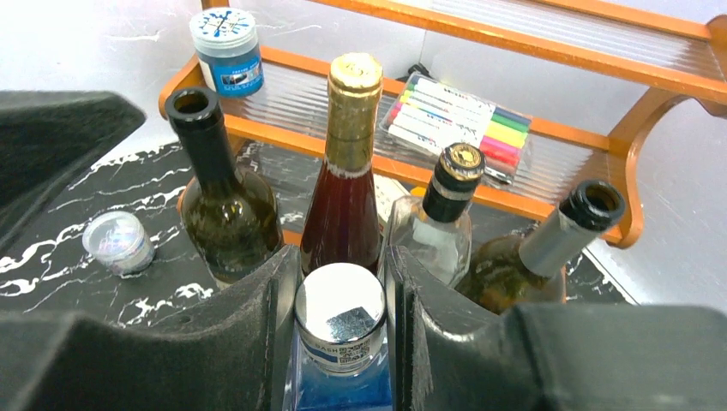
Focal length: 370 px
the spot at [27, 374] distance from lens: 3.0 cm
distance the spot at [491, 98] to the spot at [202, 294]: 52.5 cm
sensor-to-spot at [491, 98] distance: 61.6 cm
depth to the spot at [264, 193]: 29.5 cm
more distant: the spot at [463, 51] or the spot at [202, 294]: the spot at [463, 51]
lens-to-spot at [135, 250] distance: 42.3 cm
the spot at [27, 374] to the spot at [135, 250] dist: 46.0 cm
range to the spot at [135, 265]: 43.3 cm
